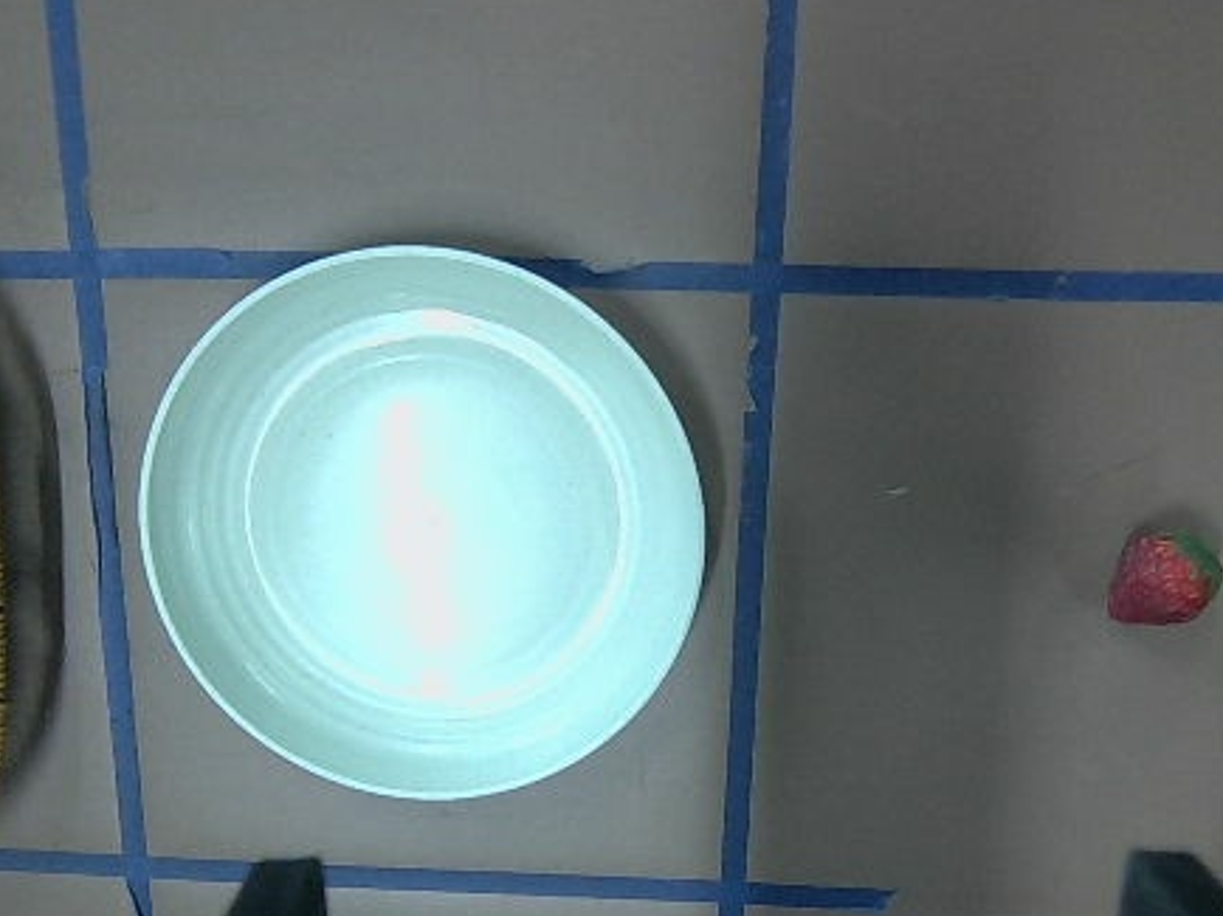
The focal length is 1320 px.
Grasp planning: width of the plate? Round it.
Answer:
Something like 0.20 m.
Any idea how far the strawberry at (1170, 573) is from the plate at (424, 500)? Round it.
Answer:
The distance is about 0.26 m.
